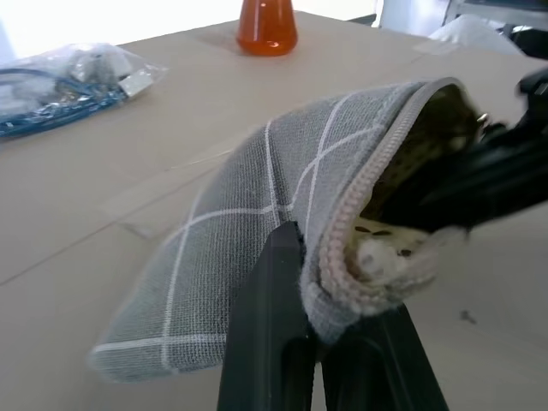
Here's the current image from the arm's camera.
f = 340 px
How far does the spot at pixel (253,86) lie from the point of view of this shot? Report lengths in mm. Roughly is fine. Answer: 428
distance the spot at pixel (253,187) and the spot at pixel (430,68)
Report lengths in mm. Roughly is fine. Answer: 474
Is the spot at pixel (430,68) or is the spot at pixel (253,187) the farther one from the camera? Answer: spot at pixel (430,68)
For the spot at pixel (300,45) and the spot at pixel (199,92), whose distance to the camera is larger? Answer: spot at pixel (300,45)
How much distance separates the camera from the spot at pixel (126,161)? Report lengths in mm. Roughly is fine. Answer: 295
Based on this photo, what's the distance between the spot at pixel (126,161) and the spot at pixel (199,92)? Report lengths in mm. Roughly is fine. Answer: 160
